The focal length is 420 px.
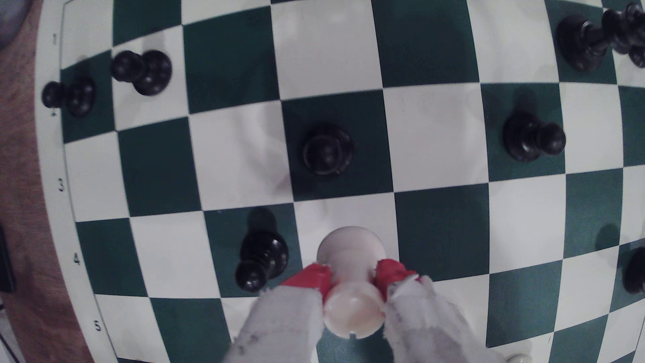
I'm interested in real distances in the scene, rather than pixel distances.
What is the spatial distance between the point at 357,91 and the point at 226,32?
5.5cm

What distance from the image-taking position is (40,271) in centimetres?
16.8

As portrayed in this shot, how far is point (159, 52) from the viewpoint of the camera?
0.463 feet

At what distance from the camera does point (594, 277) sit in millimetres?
156

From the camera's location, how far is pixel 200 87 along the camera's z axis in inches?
5.79

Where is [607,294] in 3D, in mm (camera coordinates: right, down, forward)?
(134, 52, 157)

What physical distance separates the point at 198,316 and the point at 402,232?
0.09 metres

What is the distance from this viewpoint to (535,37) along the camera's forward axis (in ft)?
0.45

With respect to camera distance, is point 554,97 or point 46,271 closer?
point 554,97

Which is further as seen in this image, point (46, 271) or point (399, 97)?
point (46, 271)

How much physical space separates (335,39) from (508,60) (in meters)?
0.07

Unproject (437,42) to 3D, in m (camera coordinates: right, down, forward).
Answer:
(0.036, -0.055, 0.141)

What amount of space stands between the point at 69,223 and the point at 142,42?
9.4 centimetres

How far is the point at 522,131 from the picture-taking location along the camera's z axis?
0.14 m

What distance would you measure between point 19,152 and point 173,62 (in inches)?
4.48

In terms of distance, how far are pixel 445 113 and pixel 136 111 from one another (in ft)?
0.40

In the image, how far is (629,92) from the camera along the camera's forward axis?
0.14 metres

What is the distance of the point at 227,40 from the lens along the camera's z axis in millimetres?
143

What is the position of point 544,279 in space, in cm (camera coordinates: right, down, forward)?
(8.9, 3.9, 15.6)

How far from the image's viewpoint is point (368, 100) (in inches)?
5.75
